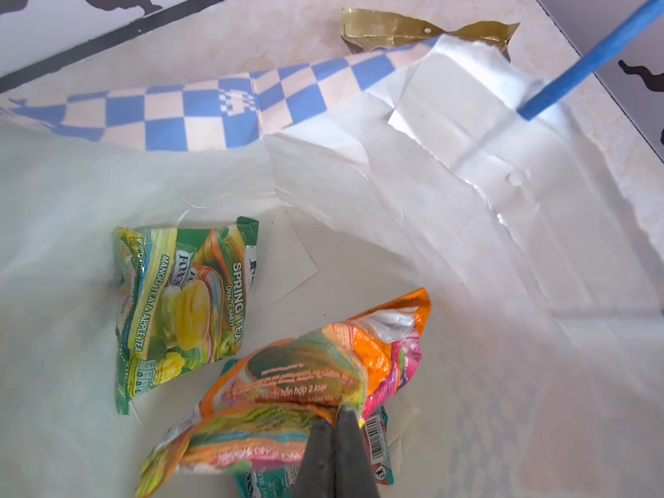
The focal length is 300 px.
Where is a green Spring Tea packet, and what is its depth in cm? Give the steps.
Location: (179, 308)
Edge pixels: (117, 316), (245, 316)
Span in the image = 245 - 117 = 128 px
Actual span ~ 9.9 cm
Distance from the camera = focal length * actual span / span in the image = 300 * 9.9 / 128 = 23.2 cm
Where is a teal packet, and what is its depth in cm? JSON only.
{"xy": [264, 491], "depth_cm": 26.9}
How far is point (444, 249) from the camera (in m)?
0.179
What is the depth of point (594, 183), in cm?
10.1
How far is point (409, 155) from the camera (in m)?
0.148
